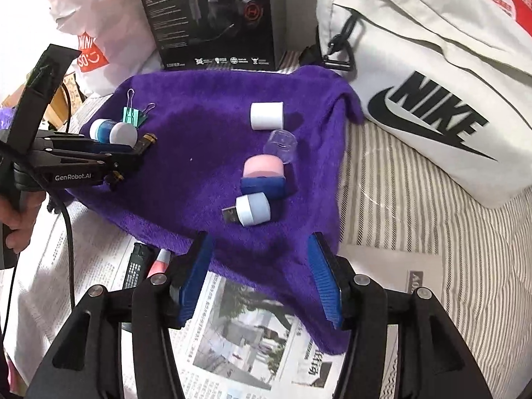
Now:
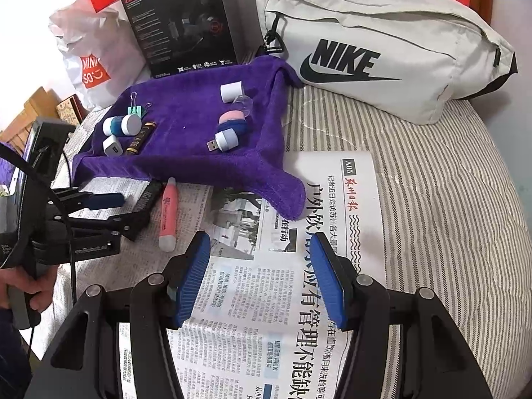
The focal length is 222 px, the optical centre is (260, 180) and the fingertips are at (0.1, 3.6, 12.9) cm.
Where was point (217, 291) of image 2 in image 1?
out of view
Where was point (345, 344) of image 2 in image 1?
out of view
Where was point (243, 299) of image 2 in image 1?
out of view
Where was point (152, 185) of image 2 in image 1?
[138, 254]
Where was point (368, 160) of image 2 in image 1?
[438, 275]
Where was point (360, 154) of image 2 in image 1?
[431, 262]
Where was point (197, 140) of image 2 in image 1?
[208, 190]
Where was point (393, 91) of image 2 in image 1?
[483, 171]
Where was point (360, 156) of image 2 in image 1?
[430, 265]
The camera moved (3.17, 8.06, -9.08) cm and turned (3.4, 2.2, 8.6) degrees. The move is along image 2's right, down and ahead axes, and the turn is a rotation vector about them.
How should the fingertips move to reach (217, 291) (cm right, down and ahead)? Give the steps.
Same point in image 1: out of view, so can't triangulate
Estimated depth: about 17.1 cm
Right of the camera: about -3.6 cm
Down from the camera: about 9.5 cm
From the fingertips = (right, down, depth) - fingertips = (-3.6, 9.5, 17.1) - (0.1, 3.6, 12.9) = (-3.7, 5.9, 4.2) cm
Would closing now pinch that exact spot? no
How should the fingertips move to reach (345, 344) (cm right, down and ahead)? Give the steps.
Same point in image 1: out of view, so can't triangulate
Estimated depth: about 12.3 cm
Right of the camera: about 6.4 cm
Down from the camera: about 12.3 cm
From the fingertips = (right, down, depth) - fingertips = (6.4, 12.3, 12.3) - (0.1, 3.6, 12.9) = (6.3, 8.7, -0.6) cm
Would closing now pinch that exact spot? no
